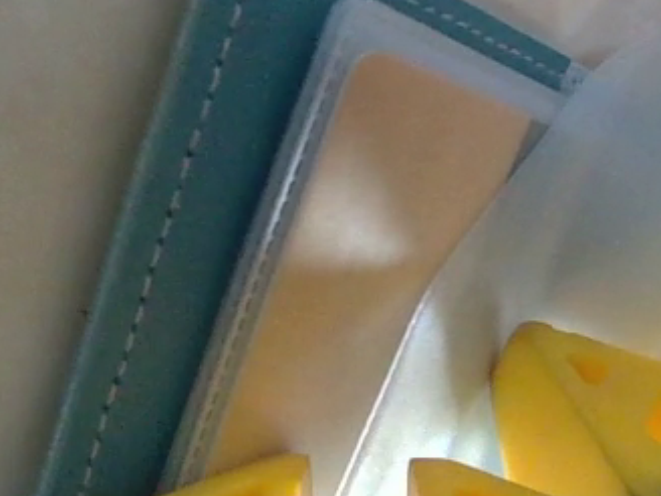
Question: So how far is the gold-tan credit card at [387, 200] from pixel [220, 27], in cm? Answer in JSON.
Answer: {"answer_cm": 2.9}

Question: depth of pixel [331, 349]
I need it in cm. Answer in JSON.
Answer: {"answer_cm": 9.5}

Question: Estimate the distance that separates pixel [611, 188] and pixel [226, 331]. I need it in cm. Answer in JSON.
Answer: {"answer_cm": 6.7}

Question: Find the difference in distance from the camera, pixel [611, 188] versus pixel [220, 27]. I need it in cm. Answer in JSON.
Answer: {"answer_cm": 4.7}

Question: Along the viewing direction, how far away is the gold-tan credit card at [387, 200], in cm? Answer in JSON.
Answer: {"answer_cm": 9.1}

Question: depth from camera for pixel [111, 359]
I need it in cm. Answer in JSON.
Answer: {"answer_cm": 8.1}

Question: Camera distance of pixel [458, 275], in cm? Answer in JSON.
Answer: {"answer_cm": 10.5}

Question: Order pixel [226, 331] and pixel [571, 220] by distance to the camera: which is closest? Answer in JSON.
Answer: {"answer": "pixel [226, 331]"}

